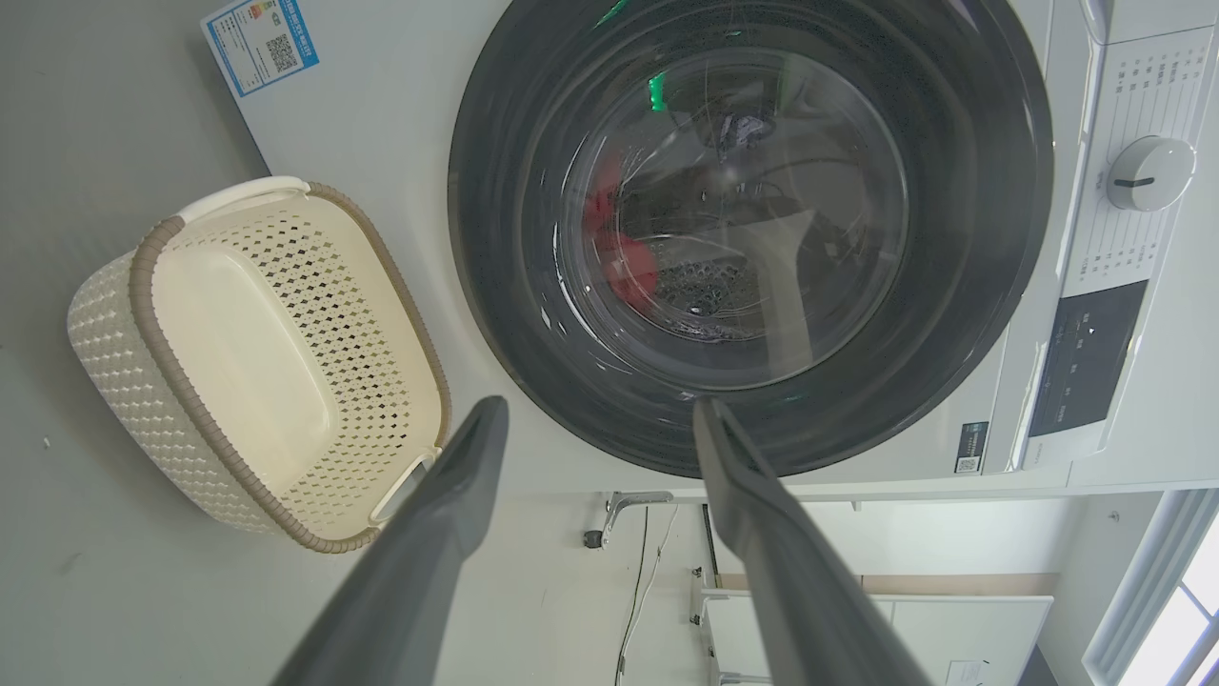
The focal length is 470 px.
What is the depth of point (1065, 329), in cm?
39.5
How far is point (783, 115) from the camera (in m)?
0.38
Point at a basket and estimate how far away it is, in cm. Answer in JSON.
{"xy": [248, 334], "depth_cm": 44.8}
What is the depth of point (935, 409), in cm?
44.5
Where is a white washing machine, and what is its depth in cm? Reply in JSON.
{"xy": [802, 208], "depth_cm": 41.2}
